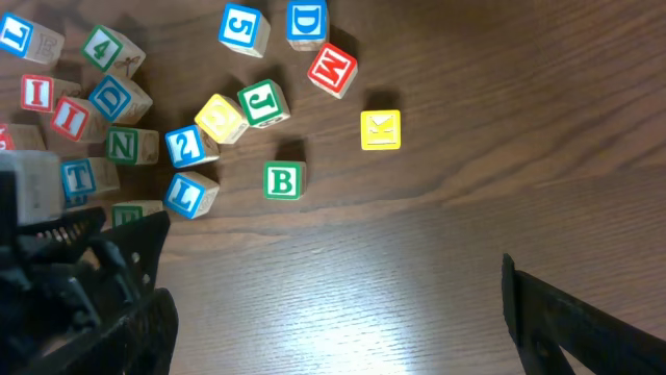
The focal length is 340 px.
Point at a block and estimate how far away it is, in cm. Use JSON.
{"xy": [193, 191], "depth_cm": 28.5}
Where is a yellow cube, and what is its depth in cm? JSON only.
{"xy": [380, 121], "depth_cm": 26.4}
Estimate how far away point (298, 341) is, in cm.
32.2
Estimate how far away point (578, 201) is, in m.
0.284
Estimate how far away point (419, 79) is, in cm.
28.7
